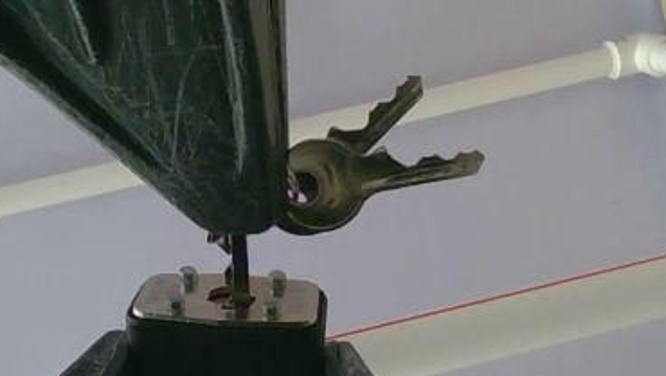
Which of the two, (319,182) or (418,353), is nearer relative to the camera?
(319,182)

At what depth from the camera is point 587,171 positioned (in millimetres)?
714

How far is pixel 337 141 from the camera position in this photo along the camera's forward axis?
126 millimetres

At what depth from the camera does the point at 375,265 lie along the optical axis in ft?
2.258

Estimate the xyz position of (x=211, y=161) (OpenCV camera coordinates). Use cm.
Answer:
(-1.8, -0.4, 11.4)

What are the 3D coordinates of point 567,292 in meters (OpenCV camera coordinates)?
(0.091, 0.041, 0.309)

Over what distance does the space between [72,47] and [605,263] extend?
26.54 inches

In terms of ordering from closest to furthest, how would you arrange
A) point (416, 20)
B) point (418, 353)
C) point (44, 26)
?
point (44, 26), point (418, 353), point (416, 20)

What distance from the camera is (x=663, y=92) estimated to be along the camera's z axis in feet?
2.361

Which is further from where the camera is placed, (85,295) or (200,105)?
(85,295)

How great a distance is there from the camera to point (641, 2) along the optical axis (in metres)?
0.715

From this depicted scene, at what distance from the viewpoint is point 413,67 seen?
69.6 cm

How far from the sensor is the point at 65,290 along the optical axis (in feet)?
2.143

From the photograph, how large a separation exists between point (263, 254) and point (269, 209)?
56.3cm

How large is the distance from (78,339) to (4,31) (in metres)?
0.597

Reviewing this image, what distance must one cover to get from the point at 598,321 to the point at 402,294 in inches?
15.29

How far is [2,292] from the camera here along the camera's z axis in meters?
0.646

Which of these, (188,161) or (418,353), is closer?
(188,161)

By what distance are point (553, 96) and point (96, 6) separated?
0.652m

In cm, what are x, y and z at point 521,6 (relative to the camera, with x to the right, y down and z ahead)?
(16.6, -16.1, 71.1)

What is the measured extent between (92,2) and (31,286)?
23.75 inches

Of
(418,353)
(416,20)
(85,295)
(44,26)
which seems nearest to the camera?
(44,26)

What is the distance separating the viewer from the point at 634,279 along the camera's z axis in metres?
0.312
